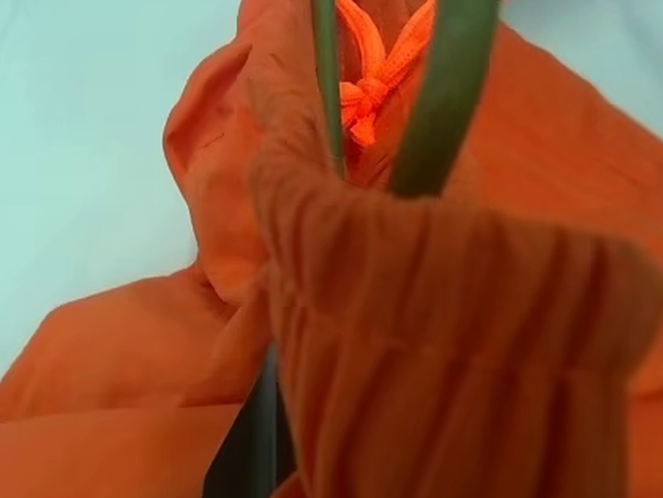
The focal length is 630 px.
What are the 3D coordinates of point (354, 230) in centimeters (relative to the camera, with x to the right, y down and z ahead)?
(0.2, -0.2, 6.3)

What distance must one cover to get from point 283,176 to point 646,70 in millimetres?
238

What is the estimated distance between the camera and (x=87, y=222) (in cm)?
25.9

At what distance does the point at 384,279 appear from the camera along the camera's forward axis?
61 mm

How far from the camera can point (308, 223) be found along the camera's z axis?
0.066 meters

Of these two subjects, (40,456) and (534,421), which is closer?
(534,421)

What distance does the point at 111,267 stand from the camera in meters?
0.244

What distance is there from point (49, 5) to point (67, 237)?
0.181 m

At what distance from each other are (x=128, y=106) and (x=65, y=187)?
2.06 inches

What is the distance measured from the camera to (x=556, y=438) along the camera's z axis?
0.190ft

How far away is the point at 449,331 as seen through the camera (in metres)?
0.060

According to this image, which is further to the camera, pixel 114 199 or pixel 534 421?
pixel 114 199

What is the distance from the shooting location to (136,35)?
1.081ft

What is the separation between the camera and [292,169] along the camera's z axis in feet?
0.234

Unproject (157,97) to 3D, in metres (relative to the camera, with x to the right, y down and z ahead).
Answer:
(-0.084, -0.073, 0.298)

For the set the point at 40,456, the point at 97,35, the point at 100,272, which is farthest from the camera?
the point at 97,35

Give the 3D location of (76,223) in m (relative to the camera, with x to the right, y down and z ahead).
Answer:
(-0.109, -0.011, 0.260)

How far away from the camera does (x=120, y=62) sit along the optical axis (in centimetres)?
31.9

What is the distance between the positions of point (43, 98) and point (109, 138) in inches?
2.19

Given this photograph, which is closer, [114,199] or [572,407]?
[572,407]

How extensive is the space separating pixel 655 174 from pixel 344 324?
161mm

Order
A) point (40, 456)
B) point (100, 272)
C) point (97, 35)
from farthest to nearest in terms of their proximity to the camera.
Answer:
1. point (97, 35)
2. point (100, 272)
3. point (40, 456)

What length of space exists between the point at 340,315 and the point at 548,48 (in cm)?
24.7
